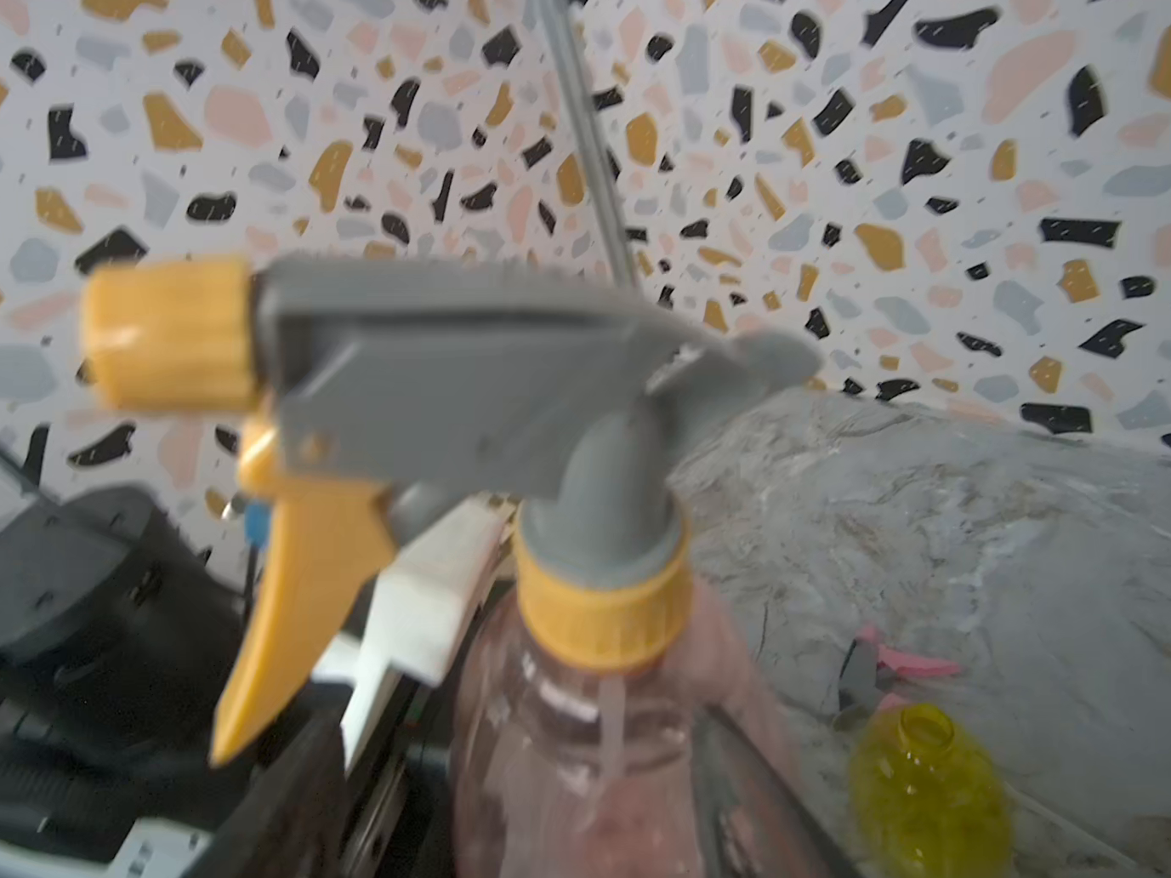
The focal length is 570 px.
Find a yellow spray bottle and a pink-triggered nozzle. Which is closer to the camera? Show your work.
Yellow spray bottle: at (928, 800), depth ≈ 32.9 cm
Pink-triggered nozzle: at (897, 665), depth ≈ 46.3 cm
Depths: 32.9 < 46.3
Answer: yellow spray bottle
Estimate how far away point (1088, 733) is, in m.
0.402
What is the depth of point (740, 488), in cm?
68.4
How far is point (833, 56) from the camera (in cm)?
56.3
